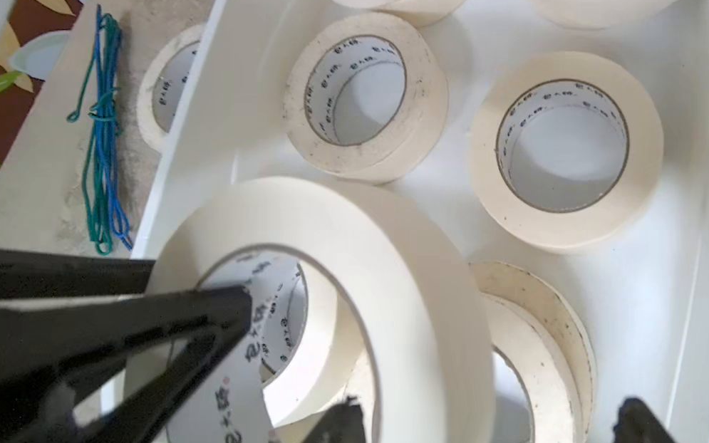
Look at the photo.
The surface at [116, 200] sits 481 millimeters from the camera.
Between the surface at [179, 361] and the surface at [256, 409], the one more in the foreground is the surface at [179, 361].
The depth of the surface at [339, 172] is 341 millimeters.
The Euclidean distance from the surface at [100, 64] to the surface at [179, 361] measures 423 millimeters.
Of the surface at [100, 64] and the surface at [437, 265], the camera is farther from the surface at [100, 64].
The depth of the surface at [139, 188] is 486 millimeters.
